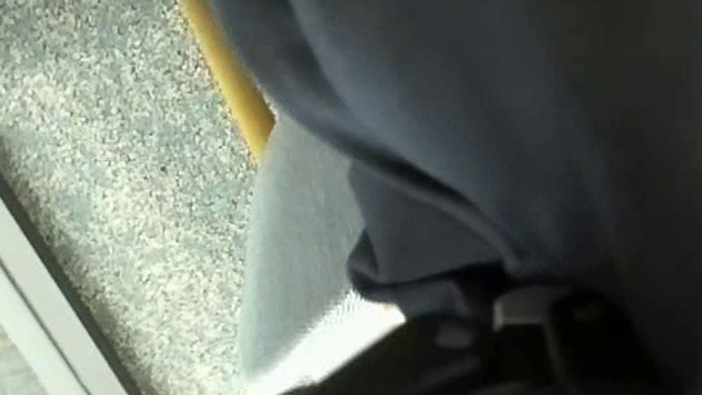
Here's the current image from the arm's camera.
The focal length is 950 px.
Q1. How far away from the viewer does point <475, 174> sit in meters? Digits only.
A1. 0.124

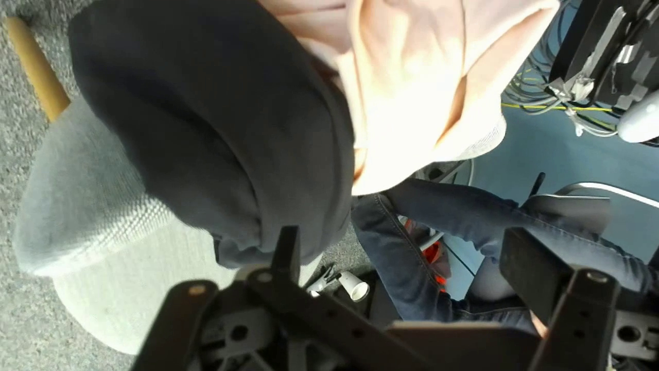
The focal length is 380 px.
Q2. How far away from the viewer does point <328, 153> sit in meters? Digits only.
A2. 0.206

